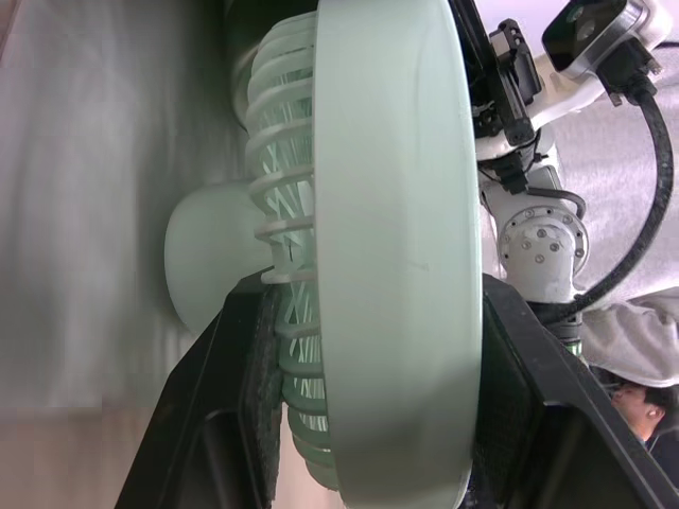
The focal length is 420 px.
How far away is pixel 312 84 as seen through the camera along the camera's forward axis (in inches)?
2.70

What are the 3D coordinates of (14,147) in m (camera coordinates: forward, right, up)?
(0.080, -0.064, 0.021)

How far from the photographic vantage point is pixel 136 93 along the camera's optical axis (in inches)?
4.62

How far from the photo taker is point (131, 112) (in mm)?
114

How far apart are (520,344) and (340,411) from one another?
28mm

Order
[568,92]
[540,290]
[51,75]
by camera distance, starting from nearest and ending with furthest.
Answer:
[51,75], [568,92], [540,290]

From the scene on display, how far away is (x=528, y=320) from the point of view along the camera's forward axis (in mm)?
66

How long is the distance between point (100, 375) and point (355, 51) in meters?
0.087

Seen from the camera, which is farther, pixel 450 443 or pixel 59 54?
pixel 59 54

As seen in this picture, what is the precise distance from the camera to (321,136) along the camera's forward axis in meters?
0.061

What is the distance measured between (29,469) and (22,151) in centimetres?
6.1

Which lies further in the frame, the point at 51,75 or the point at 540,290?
the point at 540,290

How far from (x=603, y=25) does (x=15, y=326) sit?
242 millimetres

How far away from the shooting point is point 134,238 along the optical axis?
0.109 meters

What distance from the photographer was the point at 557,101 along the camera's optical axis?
0.701 ft

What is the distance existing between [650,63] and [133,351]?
24.0 cm

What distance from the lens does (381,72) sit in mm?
62

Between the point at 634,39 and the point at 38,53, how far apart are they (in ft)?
0.759

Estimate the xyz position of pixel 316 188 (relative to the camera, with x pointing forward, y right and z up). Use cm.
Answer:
(6.1, -0.4, 1.0)

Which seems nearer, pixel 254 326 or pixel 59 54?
pixel 254 326

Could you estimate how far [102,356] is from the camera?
0.309 ft

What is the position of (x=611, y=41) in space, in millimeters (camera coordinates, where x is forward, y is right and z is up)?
(192, 125, 99)

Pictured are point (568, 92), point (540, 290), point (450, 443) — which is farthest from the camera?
point (540, 290)
